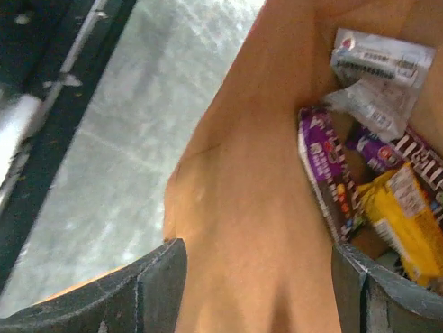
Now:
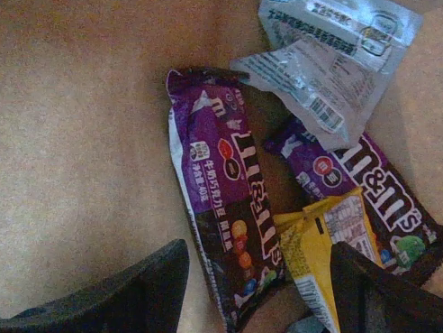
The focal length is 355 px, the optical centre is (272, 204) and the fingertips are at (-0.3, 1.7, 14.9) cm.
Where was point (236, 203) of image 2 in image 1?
[336, 176]
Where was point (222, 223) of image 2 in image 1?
[332, 186]
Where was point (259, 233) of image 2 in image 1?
[350, 193]
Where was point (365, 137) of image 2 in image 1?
[409, 130]
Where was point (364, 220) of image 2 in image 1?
[414, 182]
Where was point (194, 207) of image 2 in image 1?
[317, 178]
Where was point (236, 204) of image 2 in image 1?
[337, 176]
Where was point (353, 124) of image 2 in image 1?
[399, 123]
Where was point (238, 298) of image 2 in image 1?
[344, 229]
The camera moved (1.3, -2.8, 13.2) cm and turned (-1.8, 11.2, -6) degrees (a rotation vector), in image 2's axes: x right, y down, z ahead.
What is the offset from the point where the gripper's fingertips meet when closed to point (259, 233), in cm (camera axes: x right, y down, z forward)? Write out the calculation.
In image 1: (350, 193)
Lens distortion: small
Corrected for the turn = (350, 193) rotated by (1.8, -11.2, 6) degrees = (281, 187)
Shift in y = 187 − 233 = -46 px
Pixels from centre = 187 − 204 = -17 px
Depth = (focal length × move down − pixels from centre × move ahead) / shift = (355 × (-2.8) − (-17) × 13.2) / (-46) = (-994 − (-224.4)) / (-46) = -769.6 / (-46) = 16.7 cm
Right of the camera = (x − centre x) × depth / focal length = (259 − 272) × 16.7 / 355 = -0.6 cm
Down from the camera = (y − centre y) × depth / focal length = (233 − 204) × 16.7 / 355 = 1.4 cm
Offset = (right, down, depth) − fingertips = (-0.6, 1.4, 16.7) − (-0.3, 1.7, 14.9) = (-0.3, -0.3, 1.8) cm
If I closed now, would that point be between the fingertips? maybe
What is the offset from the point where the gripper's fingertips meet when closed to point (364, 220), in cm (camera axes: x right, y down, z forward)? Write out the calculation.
In image 1: (414, 182)
Lens distortion: small
Corrected for the turn = (414, 182) rotated by (1.8, -11.2, 6) degrees = (341, 183)
Shift in y = 183 − 220 = -37 px
Pixels from centre = 183 − 204 = -21 px
Depth = (focal length × move down − pixels from centre × move ahead) / shift = (355 × (-2.8) − (-21) × 13.2) / (-37) = (-994 − (-277.2)) / (-37) = -716.8 / (-37) = 19.4 cm
Right of the camera = (x − centre x) × depth / focal length = (364 − 272) × 19.4 / 355 = 5.0 cm
Down from the camera = (y − centre y) × depth / focal length = (220 − 204) × 19.4 / 355 = 0.9 cm
Offset = (right, down, depth) − fingertips = (5.0, 0.9, 19.4) − (-0.3, 1.7, 14.9) = (5.3, -0.8, 4.5) cm
If I closed now, would that point be between the fingertips? no
